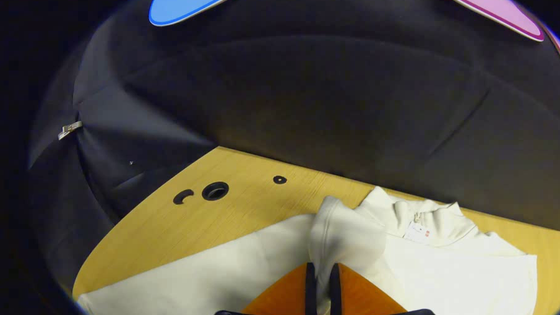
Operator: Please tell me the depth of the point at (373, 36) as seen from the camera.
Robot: 6.1 in
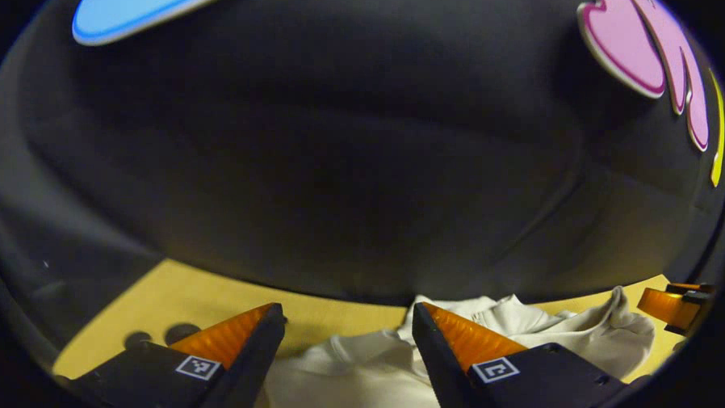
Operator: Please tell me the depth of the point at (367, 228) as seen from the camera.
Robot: 6.6 in
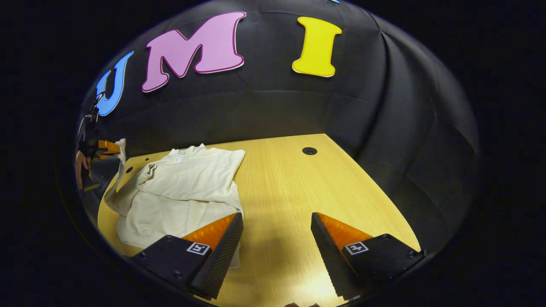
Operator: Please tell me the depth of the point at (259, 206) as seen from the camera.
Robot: 11.7 in
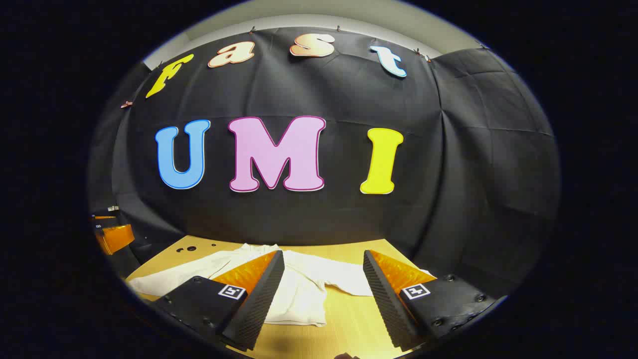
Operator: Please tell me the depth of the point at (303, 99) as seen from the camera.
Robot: 20.7 in
